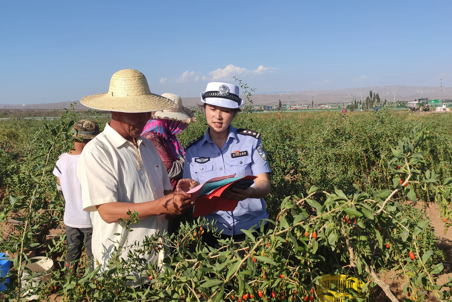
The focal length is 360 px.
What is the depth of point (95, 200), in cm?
157.0
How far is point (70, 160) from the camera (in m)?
2.636
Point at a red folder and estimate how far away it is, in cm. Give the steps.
Location: (216, 200)
Opposite edges: (193, 213), (256, 177)
Apparent size = sqrt((256 - 193)**2 + (213 - 177)**2) = 73 px
Actual size ~ 37.2 cm
Depth = focal length * actual size / apparent size = 360 * 37.2 / 73 = 183.5 cm
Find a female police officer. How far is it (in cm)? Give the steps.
Location: (229, 160)
Opposite edges: (214, 82), (243, 238)
Apparent size = sqrt((243 - 214)**2 + (238 - 82)**2) = 159 px
Actual size ~ 96.7 cm
Depth = focal length * actual size / apparent size = 360 * 96.7 / 159 = 218.9 cm
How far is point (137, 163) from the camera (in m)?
1.790
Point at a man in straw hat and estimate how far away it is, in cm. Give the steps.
Location: (128, 169)
Opposite edges: (126, 69), (139, 283)
Apparent size = sqrt((139 - 126)**2 + (283 - 69)**2) = 214 px
Actual size ~ 103.7 cm
Depth = focal length * actual size / apparent size = 360 * 103.7 / 214 = 174.4 cm
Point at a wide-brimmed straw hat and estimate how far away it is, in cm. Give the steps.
Location: (128, 94)
Opposite edges: (82, 98), (173, 102)
Apparent size = sqrt((173 - 82)**2 + (102 - 98)**2) = 91 px
Actual size ~ 47.3 cm
Depth = focal length * actual size / apparent size = 360 * 47.3 / 91 = 187.1 cm
